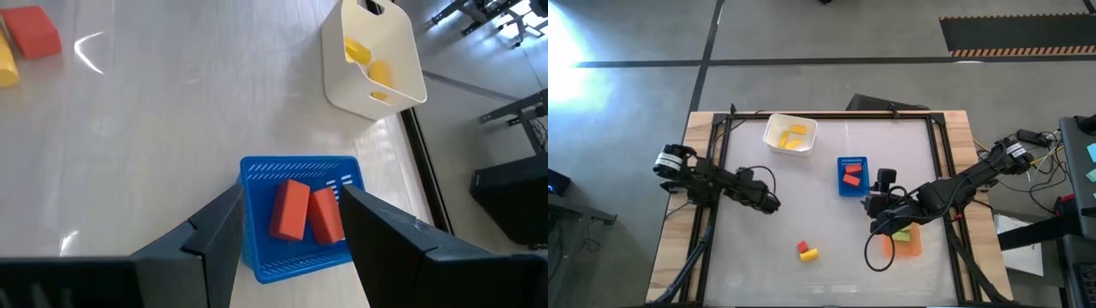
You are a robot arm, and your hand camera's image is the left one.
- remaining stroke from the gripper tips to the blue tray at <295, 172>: 0.199 m.
